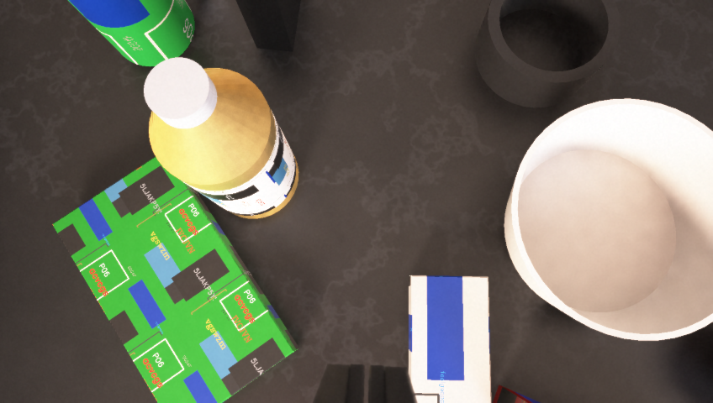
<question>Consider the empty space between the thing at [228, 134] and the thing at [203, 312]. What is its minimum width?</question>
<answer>roughly 0.9 cm</answer>
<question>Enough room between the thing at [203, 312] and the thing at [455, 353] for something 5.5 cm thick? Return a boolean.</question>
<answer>true</answer>
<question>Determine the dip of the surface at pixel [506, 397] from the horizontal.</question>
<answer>roughly 90°</answer>
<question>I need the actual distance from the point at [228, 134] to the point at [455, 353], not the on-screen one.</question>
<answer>roughly 20.7 cm</answer>
